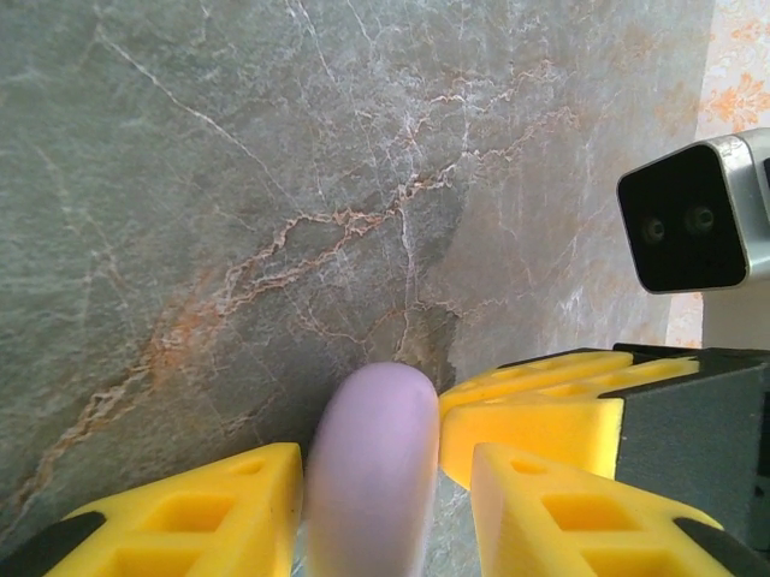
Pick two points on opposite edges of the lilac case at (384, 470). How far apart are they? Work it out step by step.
True size ≈ 2.7 cm
Edge pixels: (307, 466), (437, 474)
Size in the image = √((437 - 307)² + (474 - 466)²) = 130 px
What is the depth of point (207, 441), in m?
0.08
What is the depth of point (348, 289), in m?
0.11
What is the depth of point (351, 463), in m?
0.09
